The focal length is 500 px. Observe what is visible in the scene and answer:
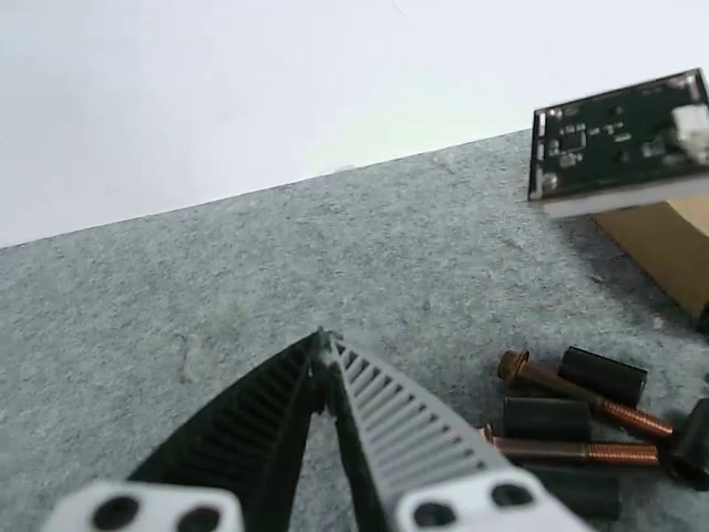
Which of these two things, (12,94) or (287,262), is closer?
(287,262)

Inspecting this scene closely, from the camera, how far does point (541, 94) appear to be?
0.44 metres

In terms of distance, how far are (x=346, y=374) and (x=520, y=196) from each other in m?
0.29

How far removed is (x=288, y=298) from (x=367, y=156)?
18.4 centimetres

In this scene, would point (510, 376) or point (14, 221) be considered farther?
point (14, 221)

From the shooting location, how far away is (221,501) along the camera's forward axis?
0.07 metres

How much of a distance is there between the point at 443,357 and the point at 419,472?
18.4 centimetres

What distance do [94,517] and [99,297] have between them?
33.2 centimetres

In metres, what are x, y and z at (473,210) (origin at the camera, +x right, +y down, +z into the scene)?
(0.087, -0.042, 0.366)

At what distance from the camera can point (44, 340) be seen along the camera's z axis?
1.098 ft

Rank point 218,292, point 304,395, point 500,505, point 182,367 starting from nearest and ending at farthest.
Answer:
1. point 500,505
2. point 304,395
3. point 182,367
4. point 218,292

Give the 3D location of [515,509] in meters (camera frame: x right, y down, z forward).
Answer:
(0.023, 0.035, 0.072)

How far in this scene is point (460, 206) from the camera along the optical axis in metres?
0.37

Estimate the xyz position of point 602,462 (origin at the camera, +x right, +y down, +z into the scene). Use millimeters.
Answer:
(98, 77, 198)

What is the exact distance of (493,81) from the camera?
16.88 inches

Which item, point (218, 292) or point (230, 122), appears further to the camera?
point (230, 122)

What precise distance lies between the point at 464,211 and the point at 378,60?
146mm

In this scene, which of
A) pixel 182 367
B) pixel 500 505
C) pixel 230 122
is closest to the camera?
pixel 500 505

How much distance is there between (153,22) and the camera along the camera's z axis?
0.37 m

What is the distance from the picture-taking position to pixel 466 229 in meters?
0.35

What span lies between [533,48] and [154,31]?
302 millimetres

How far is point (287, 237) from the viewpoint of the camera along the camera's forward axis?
38.3 cm

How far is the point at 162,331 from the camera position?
31.9 cm
